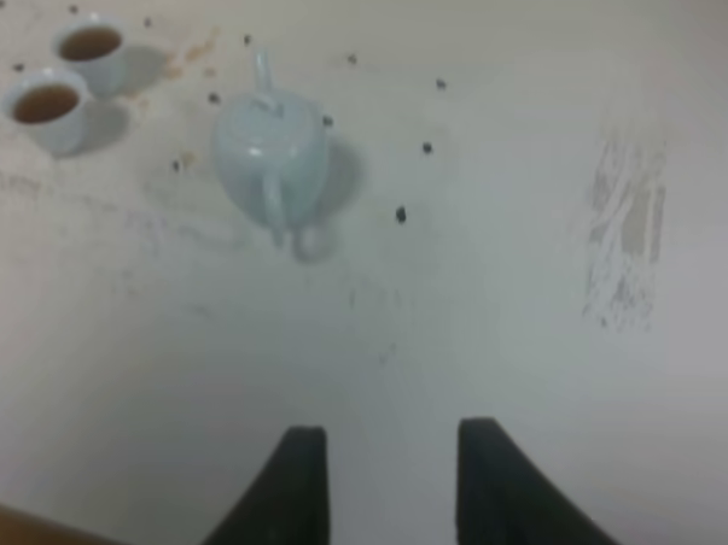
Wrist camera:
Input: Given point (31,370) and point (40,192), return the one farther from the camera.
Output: point (40,192)
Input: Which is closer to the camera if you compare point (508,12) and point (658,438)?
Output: point (658,438)
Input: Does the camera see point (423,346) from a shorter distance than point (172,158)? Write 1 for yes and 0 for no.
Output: 1
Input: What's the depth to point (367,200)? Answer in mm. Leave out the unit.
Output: 485
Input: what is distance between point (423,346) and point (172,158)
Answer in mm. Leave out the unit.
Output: 224
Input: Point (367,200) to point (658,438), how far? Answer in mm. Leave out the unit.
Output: 224
